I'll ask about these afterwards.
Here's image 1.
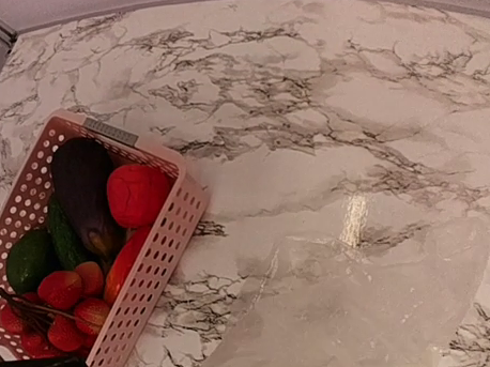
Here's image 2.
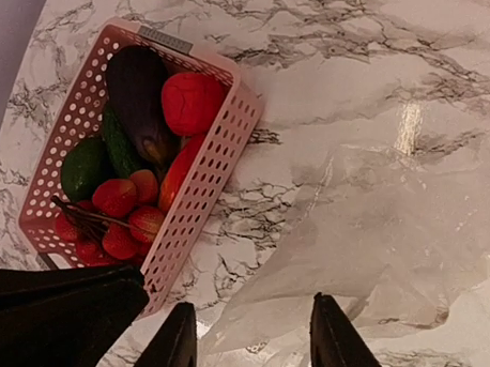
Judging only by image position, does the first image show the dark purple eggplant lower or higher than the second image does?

lower

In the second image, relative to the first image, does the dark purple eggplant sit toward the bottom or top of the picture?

top

